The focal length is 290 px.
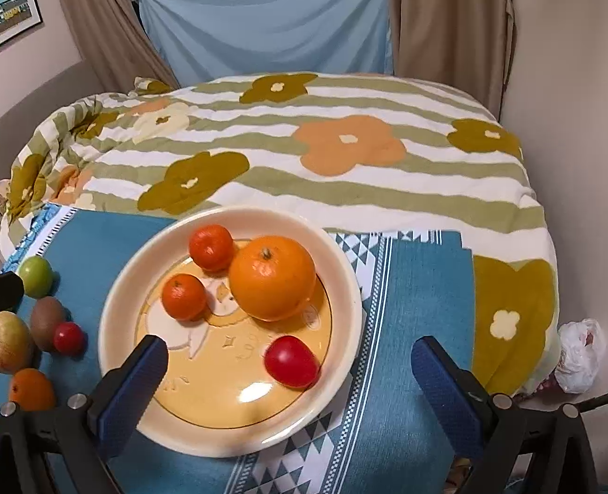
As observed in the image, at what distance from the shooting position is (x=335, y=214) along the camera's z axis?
1.786 ft

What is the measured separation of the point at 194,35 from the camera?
3.754 feet

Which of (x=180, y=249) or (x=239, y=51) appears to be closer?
(x=180, y=249)

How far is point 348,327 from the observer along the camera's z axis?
17.1 centimetres

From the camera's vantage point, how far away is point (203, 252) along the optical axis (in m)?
0.22

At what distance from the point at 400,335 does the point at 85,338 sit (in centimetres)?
28.3

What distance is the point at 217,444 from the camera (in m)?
0.13

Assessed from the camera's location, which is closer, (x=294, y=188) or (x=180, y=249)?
(x=180, y=249)

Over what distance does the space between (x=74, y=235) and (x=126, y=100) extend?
127.0cm

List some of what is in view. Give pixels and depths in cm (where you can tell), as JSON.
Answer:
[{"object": "small red fruit", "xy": [291, 362], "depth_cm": 16.2}, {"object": "kiwi", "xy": [47, 316], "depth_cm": 19.4}, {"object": "white plastic bag", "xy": [579, 355]}, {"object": "green fruit", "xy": [35, 276]}, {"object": "cream plate", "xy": [119, 312], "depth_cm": 19.8}, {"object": "apple", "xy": [6, 341]}]

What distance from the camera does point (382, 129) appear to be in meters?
0.70

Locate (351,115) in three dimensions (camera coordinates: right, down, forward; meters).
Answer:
(0.139, -0.374, 0.756)

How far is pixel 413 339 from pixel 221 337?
14.0 cm

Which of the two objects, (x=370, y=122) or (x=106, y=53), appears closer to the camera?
(x=370, y=122)

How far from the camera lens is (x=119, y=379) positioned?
0.222ft

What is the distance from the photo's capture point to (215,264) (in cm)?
22.5

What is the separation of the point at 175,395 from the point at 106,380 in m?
0.13

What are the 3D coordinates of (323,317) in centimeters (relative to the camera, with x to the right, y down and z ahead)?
(1.5, 5.1, 20.3)
